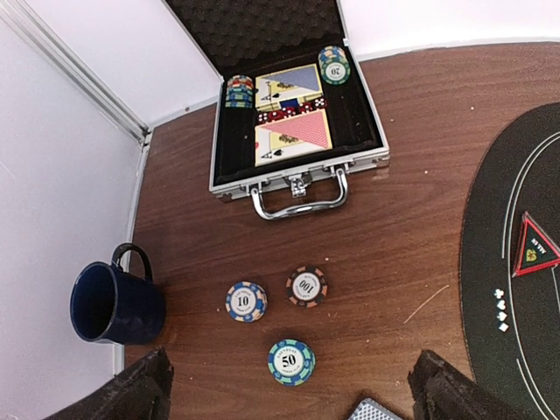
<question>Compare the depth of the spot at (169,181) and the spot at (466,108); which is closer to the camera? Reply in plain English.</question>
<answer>The spot at (466,108) is the nearer one.</answer>
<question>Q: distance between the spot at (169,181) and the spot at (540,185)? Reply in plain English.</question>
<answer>Around 0.485 m.</answer>
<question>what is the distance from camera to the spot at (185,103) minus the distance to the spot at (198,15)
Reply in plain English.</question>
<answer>It's 0.180 m deeper.</answer>
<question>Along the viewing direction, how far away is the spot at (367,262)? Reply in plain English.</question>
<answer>I'd estimate 0.279 m.</answer>
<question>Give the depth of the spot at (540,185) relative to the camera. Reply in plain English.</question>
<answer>Depth: 0.242 m.</answer>
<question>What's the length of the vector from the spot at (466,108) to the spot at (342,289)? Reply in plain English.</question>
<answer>I get 0.273 m.</answer>
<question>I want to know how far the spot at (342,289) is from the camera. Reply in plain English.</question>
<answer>Looks like 0.276 m.</answer>
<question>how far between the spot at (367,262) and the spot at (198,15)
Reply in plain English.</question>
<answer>Around 0.367 m, point to point.</answer>
